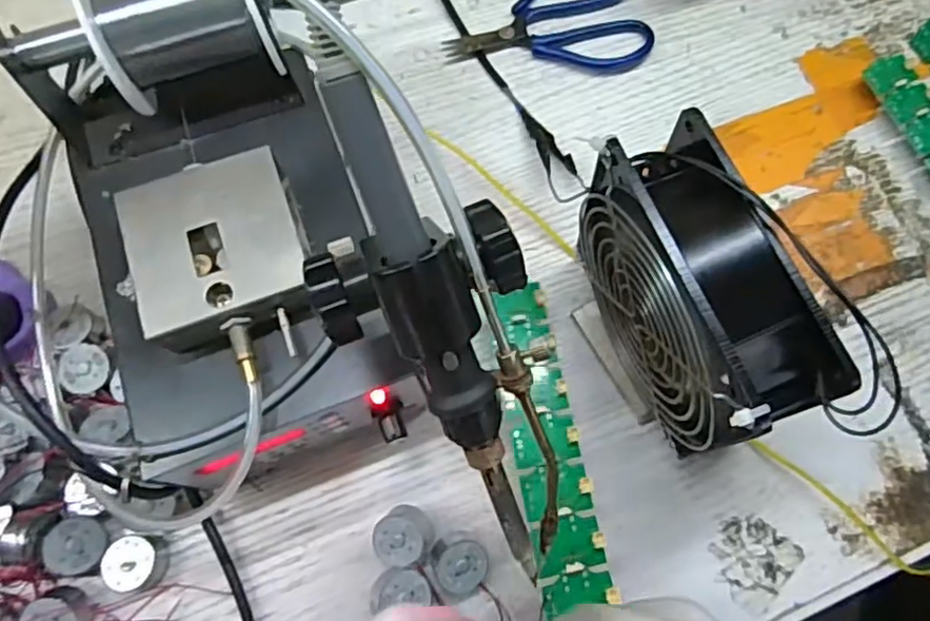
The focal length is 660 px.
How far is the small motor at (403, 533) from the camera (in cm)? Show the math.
Edges: (403, 504), (403, 568)
Physical span: about 2.9 cm
Span in pixels = 568 - 504 = 64 px
Depth = focal length * physical span / span in pixels = 660 * 2.9 / 64 = 29.9 cm
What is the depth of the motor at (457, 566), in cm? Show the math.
Edges: (460, 537), (460, 601)
Physical span: about 2.9 cm
Span in pixels = 601 - 537 = 64 px
Depth = focal length * physical span / span in pixels = 660 * 2.9 / 64 = 29.9 cm
